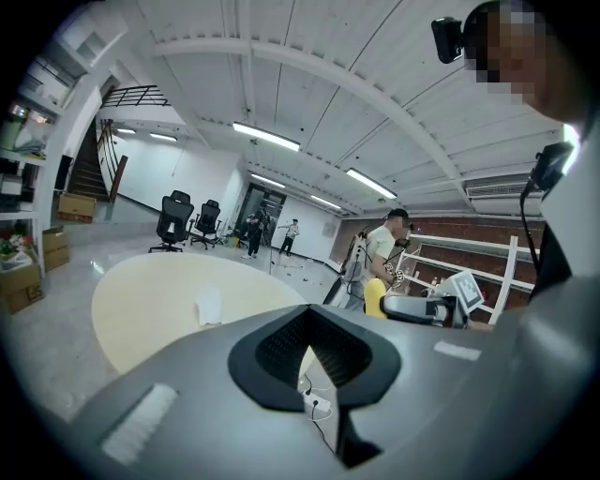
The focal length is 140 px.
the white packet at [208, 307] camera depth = 0.39 metres
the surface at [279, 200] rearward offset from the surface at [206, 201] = 1.56 metres
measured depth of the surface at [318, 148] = 2.71 metres
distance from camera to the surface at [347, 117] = 1.67 metres
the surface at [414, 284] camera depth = 2.70 metres
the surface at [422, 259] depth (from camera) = 2.41 metres
